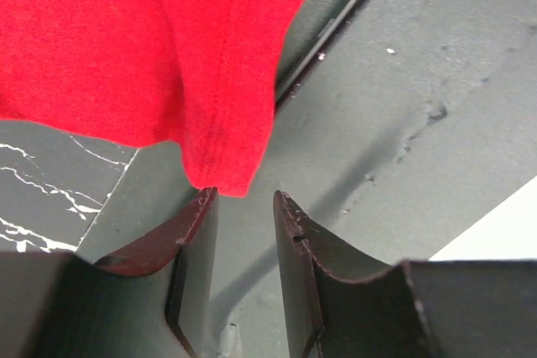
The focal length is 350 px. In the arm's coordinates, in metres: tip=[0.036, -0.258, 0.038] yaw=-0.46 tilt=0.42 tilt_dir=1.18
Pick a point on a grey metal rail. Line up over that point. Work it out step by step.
Grey metal rail: at (350, 8)
Where the gripper would land: (247, 174)
Error right in the image ≈ 0.040 m
Error up in the image ≈ 0.075 m
Image right, in the arm's axes = (cos(yaw), sin(yaw)) = (cos(-0.46), sin(-0.46)) = (0.896, -0.444)
Image up, in the arm's axes = (-sin(yaw), cos(yaw)) = (0.444, 0.896)
Move = error right × image right + error up × image up = 0.040 × (0.896, -0.444) + 0.075 × (0.444, 0.896) = (0.069, 0.049) m
New position = tip + move = (0.036, -0.258) + (0.069, 0.049) = (0.105, -0.209) m
Distance to move = √(0.069² + 0.049²) = 0.085 m
Lined up to begin with (within 0.02 m)? 0.085 ≥ 0.02, so no
